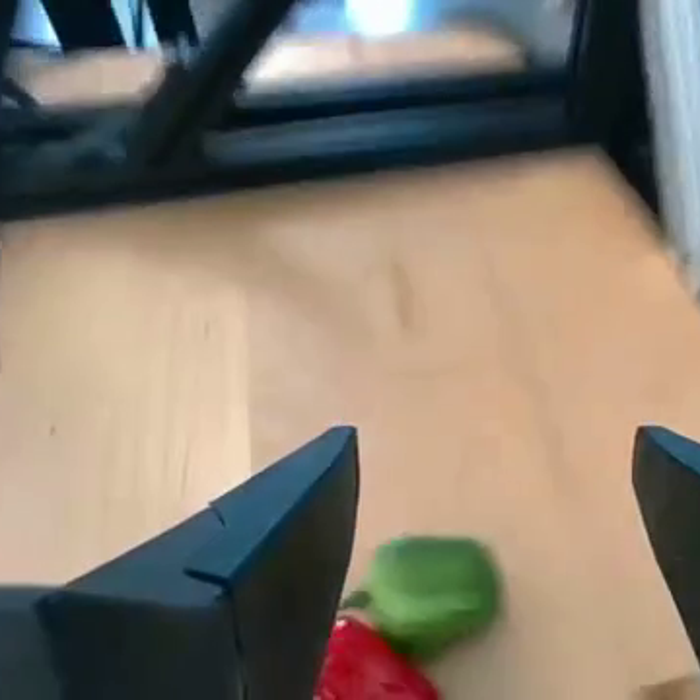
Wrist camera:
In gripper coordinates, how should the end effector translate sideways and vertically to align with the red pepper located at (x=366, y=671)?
left: 28 millimeters, then down: 62 millimeters

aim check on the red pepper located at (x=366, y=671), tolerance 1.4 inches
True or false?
false

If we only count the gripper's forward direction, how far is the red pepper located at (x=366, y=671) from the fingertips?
15 millimeters

